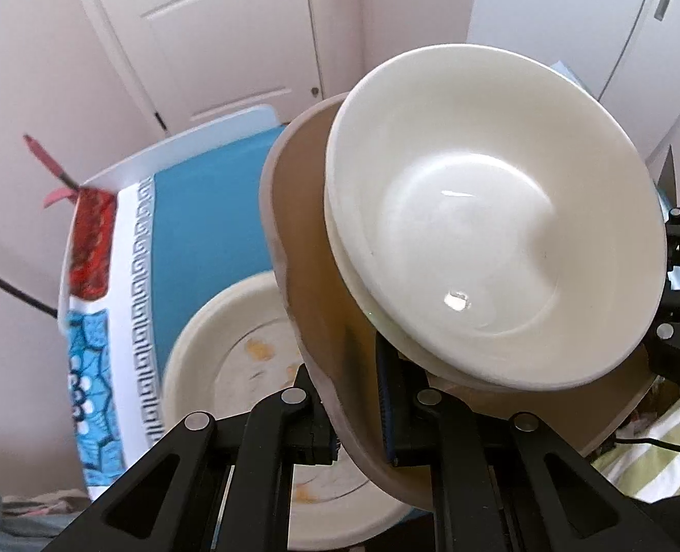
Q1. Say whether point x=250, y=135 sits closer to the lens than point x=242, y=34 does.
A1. Yes.

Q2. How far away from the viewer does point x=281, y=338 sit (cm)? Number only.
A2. 22.3

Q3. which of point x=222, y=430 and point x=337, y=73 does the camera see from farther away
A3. point x=337, y=73

